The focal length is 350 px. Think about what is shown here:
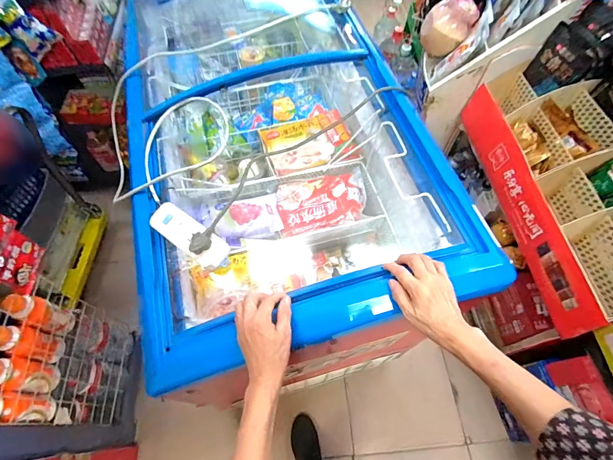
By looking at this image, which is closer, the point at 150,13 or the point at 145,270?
the point at 145,270

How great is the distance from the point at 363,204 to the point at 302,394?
805 millimetres

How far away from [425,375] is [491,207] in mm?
691

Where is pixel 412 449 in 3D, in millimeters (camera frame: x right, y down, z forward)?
(365, 757, 1206)

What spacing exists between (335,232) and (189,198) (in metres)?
0.356

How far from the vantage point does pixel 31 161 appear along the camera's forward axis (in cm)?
117.7

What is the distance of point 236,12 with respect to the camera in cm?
155.8

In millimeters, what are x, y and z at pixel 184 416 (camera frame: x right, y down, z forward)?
(-419, 640, 1201)

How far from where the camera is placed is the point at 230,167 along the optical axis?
1.037 meters

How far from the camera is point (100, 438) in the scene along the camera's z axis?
3.322 feet

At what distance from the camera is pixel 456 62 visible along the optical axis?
1.226m

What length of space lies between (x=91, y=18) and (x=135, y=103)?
604 mm

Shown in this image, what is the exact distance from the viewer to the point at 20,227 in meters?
1.173

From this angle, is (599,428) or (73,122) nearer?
(599,428)

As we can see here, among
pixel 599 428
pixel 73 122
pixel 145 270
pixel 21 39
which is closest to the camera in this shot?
pixel 599 428

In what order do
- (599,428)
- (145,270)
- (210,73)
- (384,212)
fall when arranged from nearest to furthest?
1. (599,428)
2. (145,270)
3. (384,212)
4. (210,73)

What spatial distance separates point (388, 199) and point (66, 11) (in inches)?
45.74

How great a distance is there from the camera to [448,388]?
4.256 ft

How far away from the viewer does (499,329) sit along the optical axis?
4.308 feet

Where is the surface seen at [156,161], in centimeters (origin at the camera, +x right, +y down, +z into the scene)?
(-33.2, -15.2, 77.2)

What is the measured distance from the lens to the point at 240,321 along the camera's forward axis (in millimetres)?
504

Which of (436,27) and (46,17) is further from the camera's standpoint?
(436,27)

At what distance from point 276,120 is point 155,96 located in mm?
329
